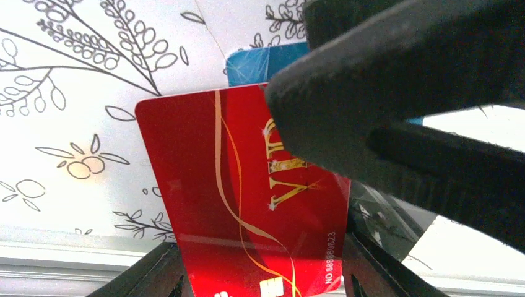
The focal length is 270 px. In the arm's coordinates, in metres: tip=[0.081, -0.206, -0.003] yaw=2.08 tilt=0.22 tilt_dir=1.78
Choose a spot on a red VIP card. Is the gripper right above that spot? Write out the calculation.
Red VIP card: at (255, 203)
Going straight down, the gripper lands at: (268, 244)
Offset right in the picture ≈ -0.005 m
Offset up in the picture ≈ 0.026 m
Picture right, in the arm's axes = (cos(yaw), sin(yaw)) = (cos(2.08), sin(2.08)) = (-0.487, 0.873)
Picture up, in the arm's axes = (-sin(yaw), cos(yaw)) = (-0.873, -0.487)
Move = offset right × picture right + offset up × picture up = -0.005 × (-0.487, 0.873) + 0.026 × (-0.873, -0.487) = (-0.020, -0.017) m
Target = tip + move = (0.081, -0.206) + (-0.020, -0.017) = (0.061, -0.223) m
Length of the move = √((-0.020)² + (-0.017)²) = 0.026 m
Lined up (within 0.02 m)? 0.026 ≥ 0.02, so no
